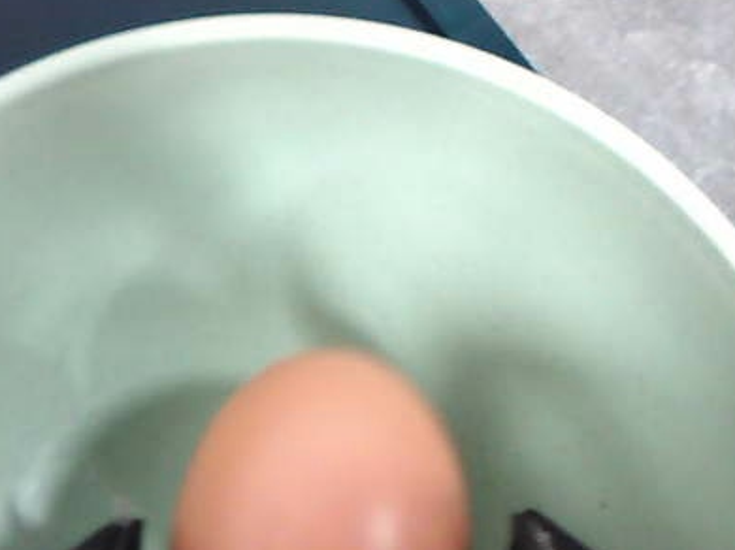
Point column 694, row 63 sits 18.3 cm from the camera.
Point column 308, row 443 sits 10.7 cm from the camera.
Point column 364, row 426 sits 11.0 cm from the camera.
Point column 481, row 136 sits 11.5 cm from the camera.
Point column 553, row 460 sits 13.5 cm from the camera.
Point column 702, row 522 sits 11.5 cm from the camera.
